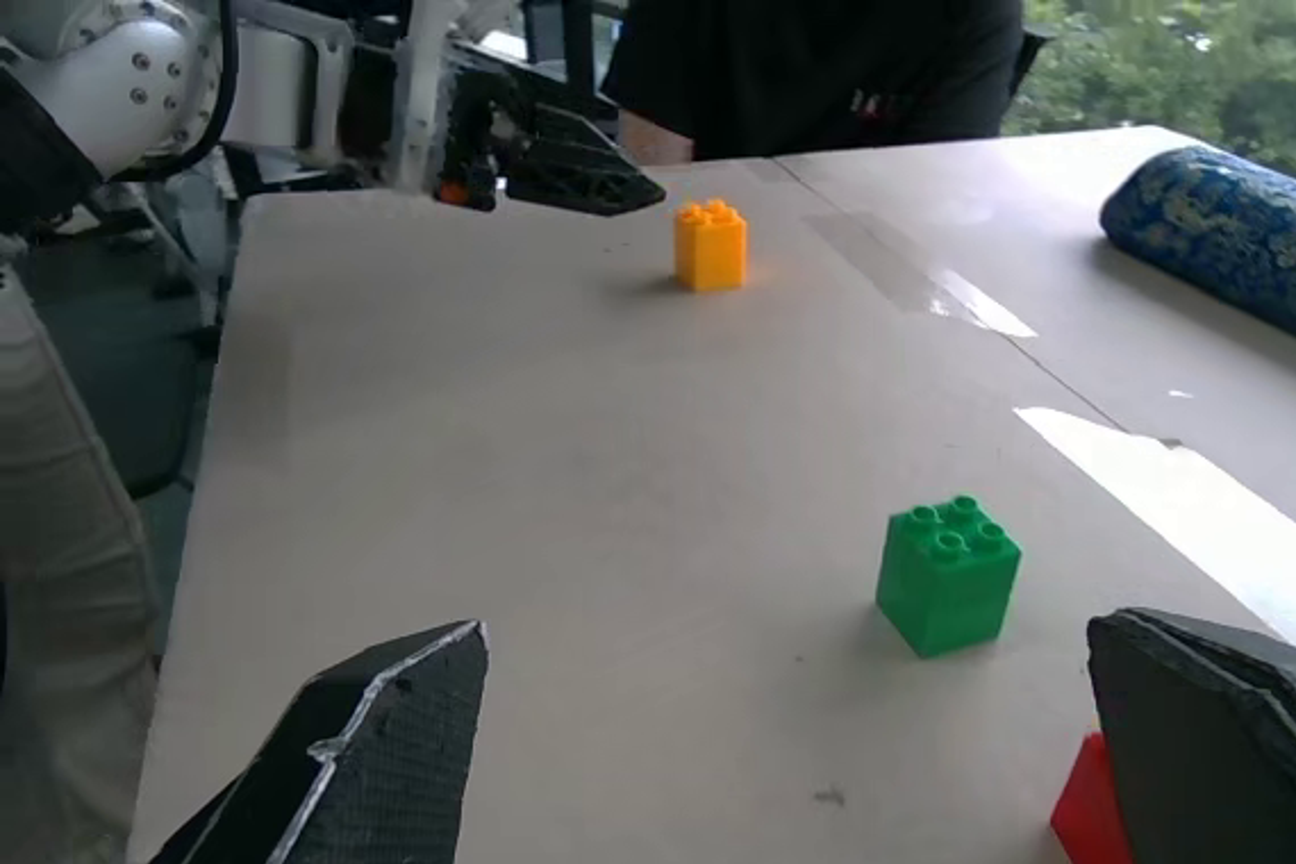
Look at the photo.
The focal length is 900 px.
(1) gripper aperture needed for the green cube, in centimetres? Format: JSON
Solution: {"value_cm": 4.2}
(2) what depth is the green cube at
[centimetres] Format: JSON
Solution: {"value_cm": 27.1}
